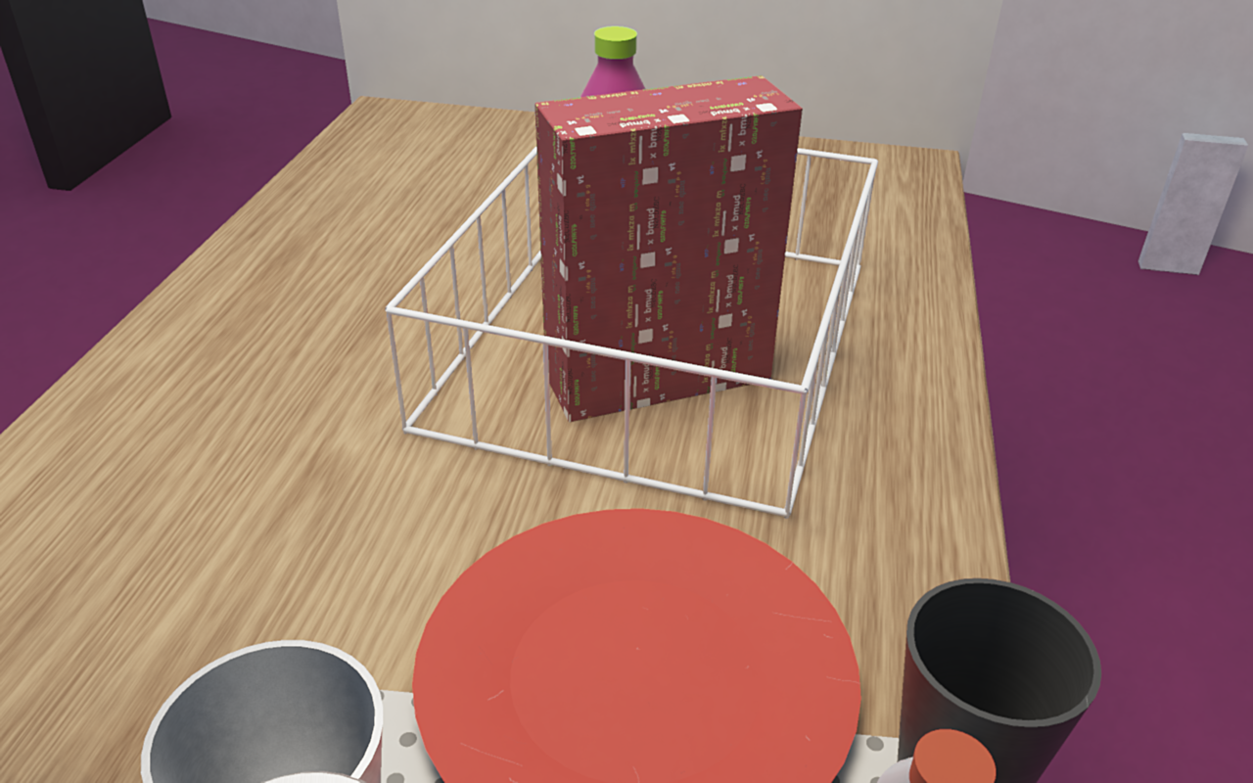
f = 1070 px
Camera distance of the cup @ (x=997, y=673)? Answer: 512 mm.
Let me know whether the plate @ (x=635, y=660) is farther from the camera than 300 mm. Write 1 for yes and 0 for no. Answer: 1
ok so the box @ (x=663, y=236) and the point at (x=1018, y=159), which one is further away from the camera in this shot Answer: The point at (x=1018, y=159).
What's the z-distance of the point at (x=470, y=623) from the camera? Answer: 586 mm.
